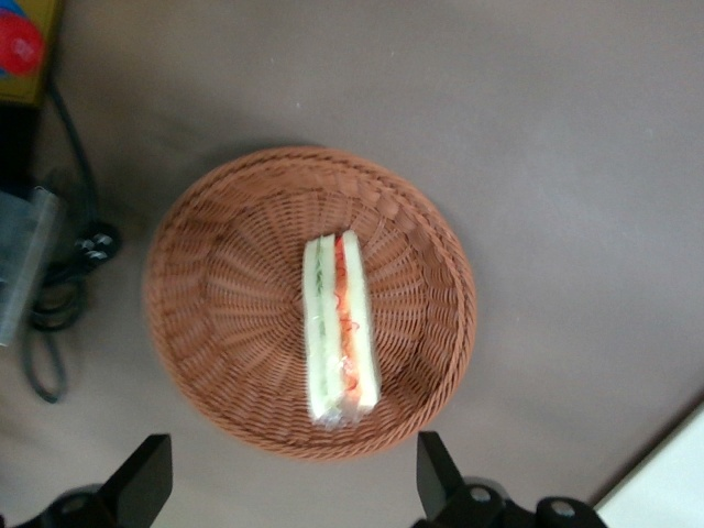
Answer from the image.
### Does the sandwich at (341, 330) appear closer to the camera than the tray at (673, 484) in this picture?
yes

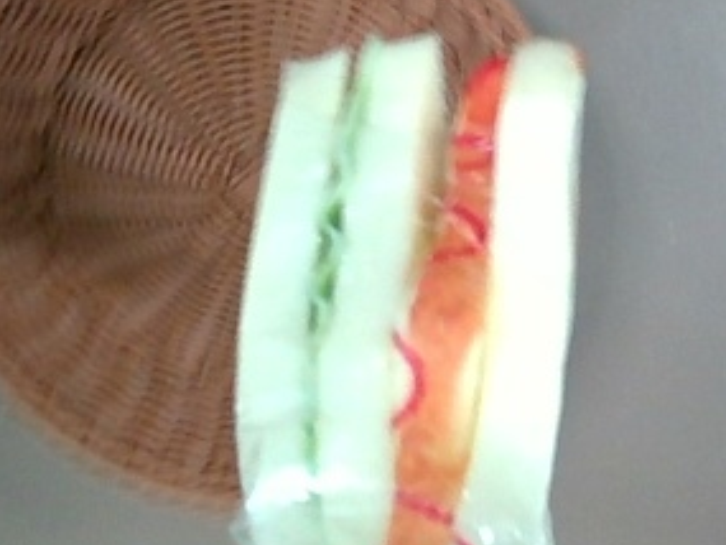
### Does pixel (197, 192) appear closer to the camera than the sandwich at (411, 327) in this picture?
no

